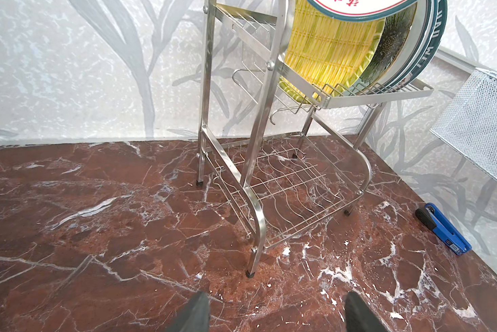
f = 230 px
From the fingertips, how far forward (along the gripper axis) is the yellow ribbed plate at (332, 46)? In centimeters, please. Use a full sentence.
For the fingertips to be even with the yellow ribbed plate at (332, 46), the arm must advance 30.4 centimeters.

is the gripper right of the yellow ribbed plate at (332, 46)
nope

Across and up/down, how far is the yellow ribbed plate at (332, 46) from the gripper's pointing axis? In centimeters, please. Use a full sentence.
To line the gripper up with the yellow ribbed plate at (332, 46) in its own frame, it should move 7.9 centimeters right and 9.5 centimeters up.

